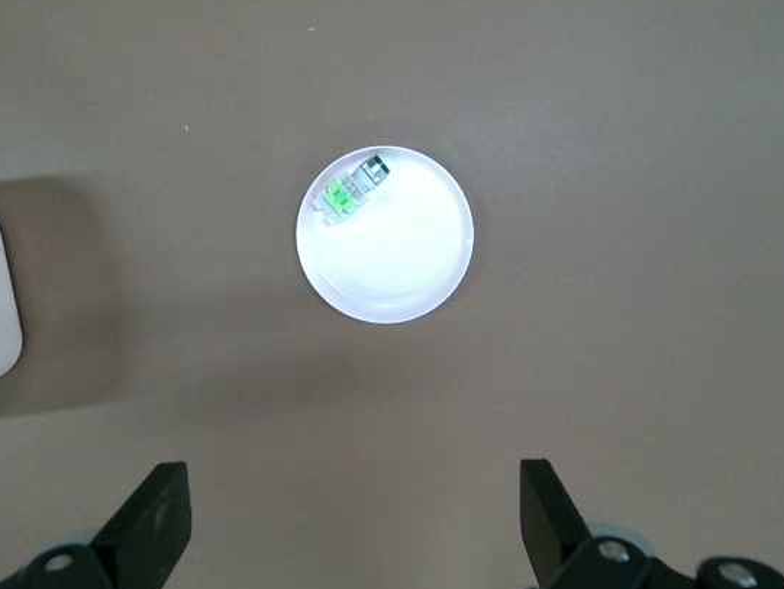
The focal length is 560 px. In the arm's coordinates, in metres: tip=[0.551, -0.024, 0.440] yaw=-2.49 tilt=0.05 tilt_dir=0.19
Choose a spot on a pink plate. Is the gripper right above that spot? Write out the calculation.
Pink plate: at (410, 270)
Where the gripper would land: (395, 281)
Error right in the image ≈ 0.018 m
Error up in the image ≈ 0.012 m
Image right, in the arm's axes = (cos(yaw), sin(yaw)) = (cos(-2.49), sin(-2.49)) = (-0.795, -0.606)
Image up, in the arm's axes = (-sin(yaw), cos(yaw)) = (0.606, -0.795)
Move = error right · image right + error up · image up = 0.018 · (-0.795, -0.606) + 0.012 · (0.606, -0.795) = (-0.007, -0.020) m
Goal = tip + move = (0.551, -0.024) + (-0.007, -0.020) = (0.544, -0.044) m
Length of the move = √((-0.007)² + (-0.020)²) = 0.021 m
Lined up (within 0.02 m)? 0.021 ≥ 0.02, so no
